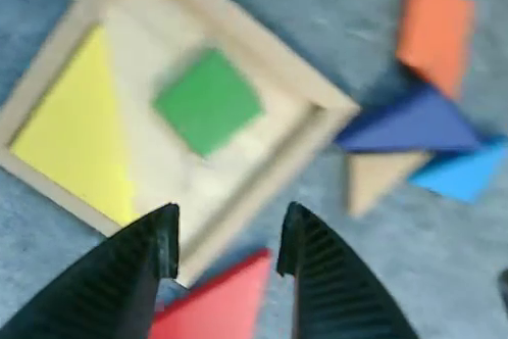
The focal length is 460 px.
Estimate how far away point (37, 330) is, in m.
0.08
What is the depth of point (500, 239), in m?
0.23
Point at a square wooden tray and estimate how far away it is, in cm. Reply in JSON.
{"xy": [159, 9], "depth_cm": 19.2}
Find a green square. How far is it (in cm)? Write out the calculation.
Pixel: (211, 101)
Edges: (176, 132), (241, 74)
Span in the image = √((241 − 176)² + (132 − 74)²) = 87 px
Real span ≈ 3.7 cm
Depth = focal length × real span / span in the image = 460 × 3.7 / 87 = 19.6 cm
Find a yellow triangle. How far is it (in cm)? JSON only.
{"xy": [70, 141], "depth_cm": 20.5}
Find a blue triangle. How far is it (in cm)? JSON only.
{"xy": [458, 177], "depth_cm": 20.7}
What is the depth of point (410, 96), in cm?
18.9
